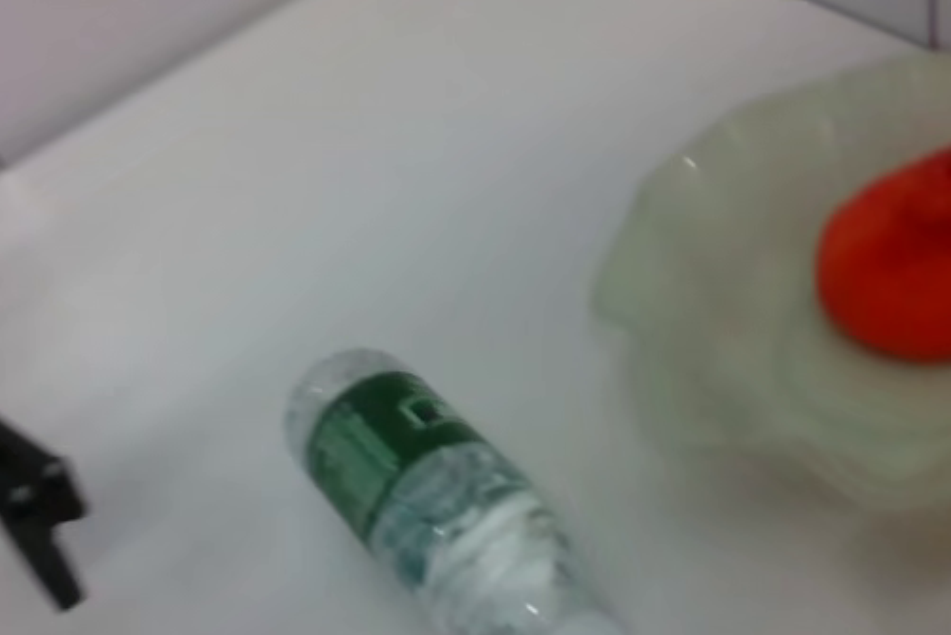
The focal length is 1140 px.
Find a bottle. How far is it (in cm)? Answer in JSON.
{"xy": [444, 522], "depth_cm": 38.7}
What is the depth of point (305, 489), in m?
0.496
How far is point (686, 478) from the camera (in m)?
0.435
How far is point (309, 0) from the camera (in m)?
0.811
